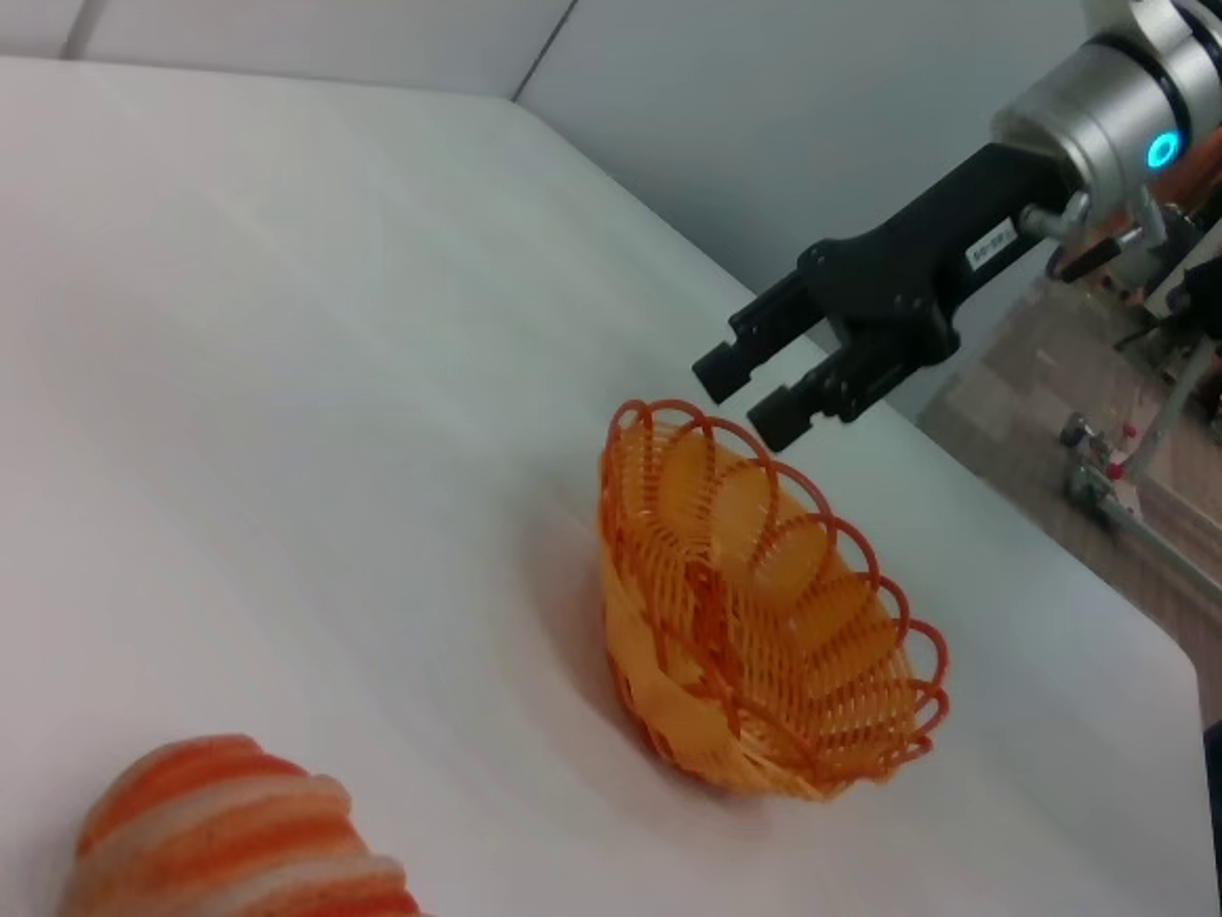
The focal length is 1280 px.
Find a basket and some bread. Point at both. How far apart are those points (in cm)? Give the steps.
Basket: at (810, 638), depth ≈ 44.0 cm
Bread: at (213, 827), depth ≈ 22.6 cm
Difference in the image plane ≈ 13.0 cm
Depth difference = 44.0 - 22.6 = 21.4 cm
Total distance = √(difference in the image plane² + depth difference²) = √(13.0² + 21.4²) = 25.0 cm
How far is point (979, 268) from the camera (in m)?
0.436
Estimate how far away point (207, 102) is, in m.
0.559
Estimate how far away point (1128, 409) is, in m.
4.290
